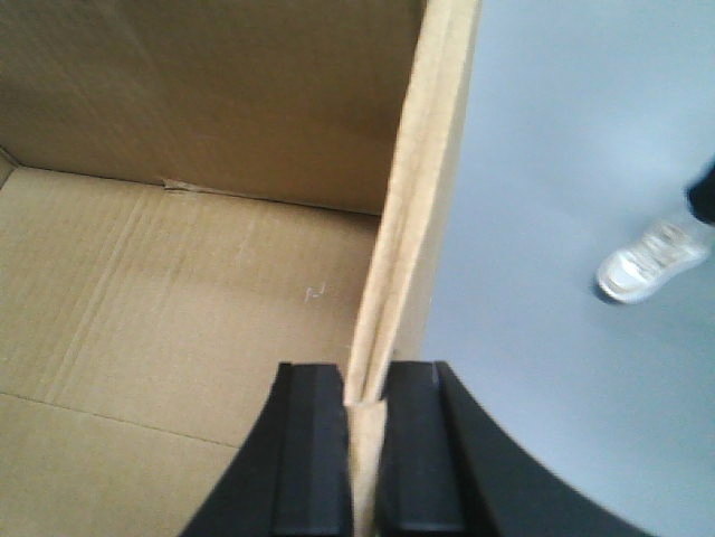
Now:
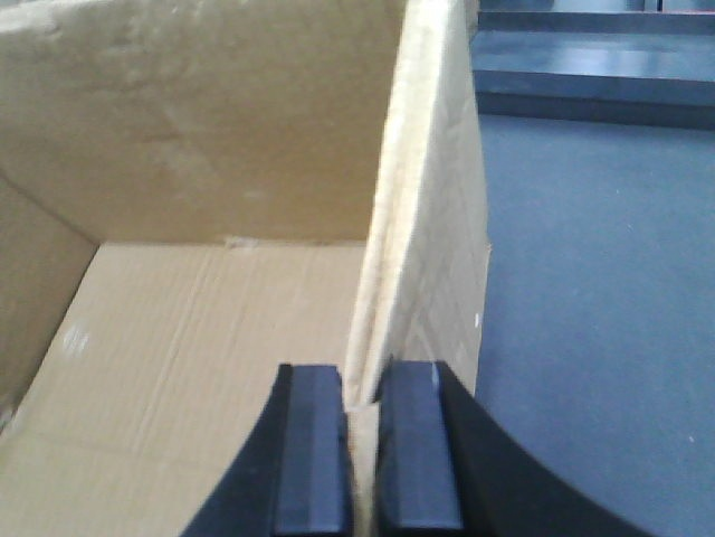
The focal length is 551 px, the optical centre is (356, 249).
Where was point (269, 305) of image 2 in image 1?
[217, 262]
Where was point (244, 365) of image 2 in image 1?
[184, 324]
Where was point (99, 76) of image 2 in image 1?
out of view
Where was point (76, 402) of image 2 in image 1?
out of view
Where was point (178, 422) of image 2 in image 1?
[106, 379]
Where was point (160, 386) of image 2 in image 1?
[87, 338]
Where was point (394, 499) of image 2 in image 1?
on the gripper
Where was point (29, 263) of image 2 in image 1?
out of view
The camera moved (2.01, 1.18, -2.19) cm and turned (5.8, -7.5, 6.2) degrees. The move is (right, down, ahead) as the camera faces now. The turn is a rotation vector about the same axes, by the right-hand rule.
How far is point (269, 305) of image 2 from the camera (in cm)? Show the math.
In image 1: (217, 262)
Lens distortion: small
Without the rotation = (217, 262) rotated by (-5.8, 7.5, -6.2) degrees = (296, 328)
Shift in x = 296 - 269 = 27 px
Pixels from centre = 296 - 356 = -60 px
Depth = (focal length * move right - pixels from centre * move ahead) / shift = (551 * 2.01 - (-60) * (-2.19)) / 27 = (1107.51 - 131.4) / 27 = 976.11 / 27 = 36.2 cm
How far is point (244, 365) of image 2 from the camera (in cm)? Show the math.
In image 1: (184, 324)
Lens distortion: small
Without the rotation = (184, 324) rotated by (-5.8, 7.5, -6.2) degrees = (270, 393)
Shift in y = 393 - 365 = 28 px
Pixels from centre = 393 - 249 = 144 px
Depth = (focal length * move down - pixels from centre * move ahead) / shift = (551 * 1.18 - 144 * (-2.19)) / 28 = (650.18 - (-315.36)) / 28 = 965.54 / 28 = 34.5 cm
